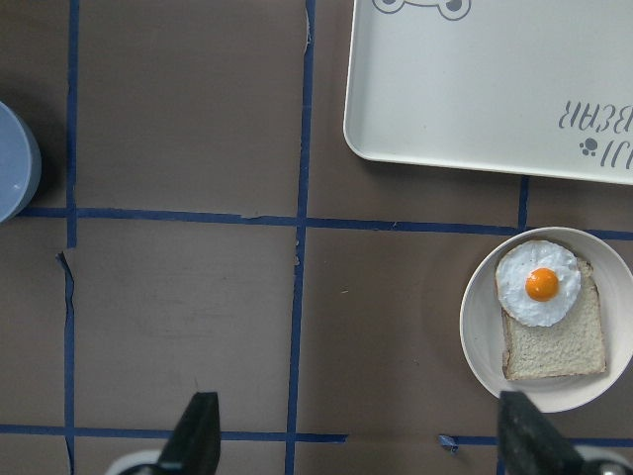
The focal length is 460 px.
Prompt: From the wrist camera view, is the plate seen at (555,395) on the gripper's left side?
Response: nope

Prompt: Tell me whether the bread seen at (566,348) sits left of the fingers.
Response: nope

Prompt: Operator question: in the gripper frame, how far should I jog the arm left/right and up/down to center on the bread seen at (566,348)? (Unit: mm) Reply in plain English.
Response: Go 255 millimeters to the right and 97 millimeters down.

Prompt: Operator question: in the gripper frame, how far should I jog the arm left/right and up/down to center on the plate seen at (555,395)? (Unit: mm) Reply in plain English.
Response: To center the plate seen at (555,395) on the tool axis, the gripper moves 247 millimeters to the right and 150 millimeters down.

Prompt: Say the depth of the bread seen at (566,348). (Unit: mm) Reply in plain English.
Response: I'd say 496 millimeters.

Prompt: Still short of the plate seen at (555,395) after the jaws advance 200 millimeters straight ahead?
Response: yep

